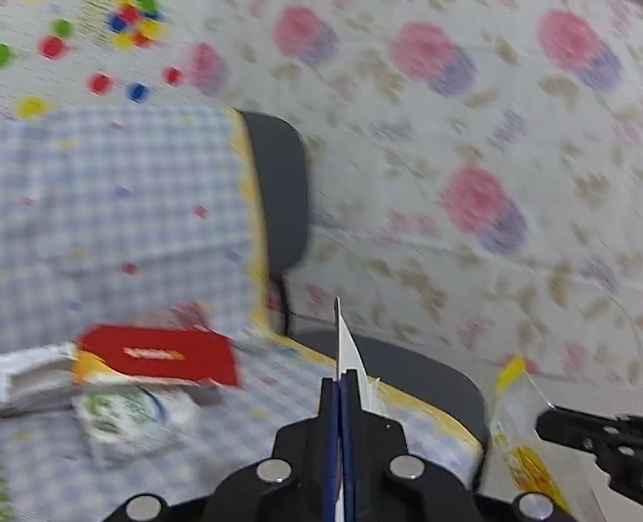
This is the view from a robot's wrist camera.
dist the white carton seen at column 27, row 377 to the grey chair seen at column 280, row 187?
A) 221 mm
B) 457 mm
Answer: B
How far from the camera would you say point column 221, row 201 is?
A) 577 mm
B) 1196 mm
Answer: A
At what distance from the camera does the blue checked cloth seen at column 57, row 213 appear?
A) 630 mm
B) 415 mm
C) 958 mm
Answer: B
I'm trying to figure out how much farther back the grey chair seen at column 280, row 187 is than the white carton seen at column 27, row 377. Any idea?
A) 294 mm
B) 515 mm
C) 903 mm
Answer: A
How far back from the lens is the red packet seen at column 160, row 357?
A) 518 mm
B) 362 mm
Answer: B
